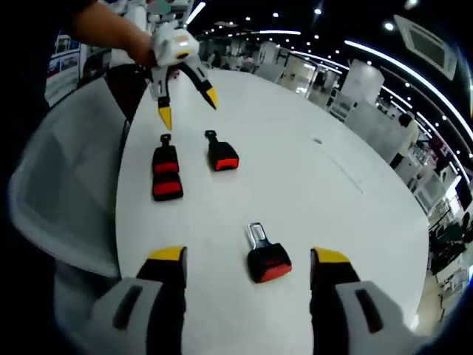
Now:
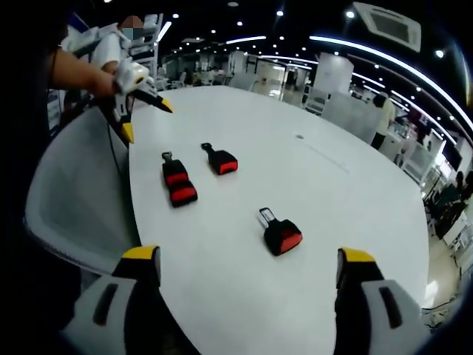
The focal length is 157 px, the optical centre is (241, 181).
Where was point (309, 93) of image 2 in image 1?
[335, 97]
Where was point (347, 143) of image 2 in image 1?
[367, 158]
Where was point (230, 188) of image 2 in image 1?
[223, 190]
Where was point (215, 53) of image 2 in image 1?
[247, 40]
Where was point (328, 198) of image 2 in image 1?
[334, 221]
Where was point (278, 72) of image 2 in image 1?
[308, 70]
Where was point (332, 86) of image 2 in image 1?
[360, 95]
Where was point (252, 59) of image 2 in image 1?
[283, 53]
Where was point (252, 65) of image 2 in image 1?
[283, 58]
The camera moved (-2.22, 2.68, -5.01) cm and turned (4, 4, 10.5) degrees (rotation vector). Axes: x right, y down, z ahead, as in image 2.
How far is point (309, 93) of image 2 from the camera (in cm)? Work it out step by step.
Same point in image 1: (335, 97)
Lens distortion: too large to triangulate
Depth ≈ 254.2 cm
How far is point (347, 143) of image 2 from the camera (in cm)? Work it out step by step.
Same point in image 1: (367, 158)
Lens distortion: too large to triangulate
Depth ≈ 67.5 cm
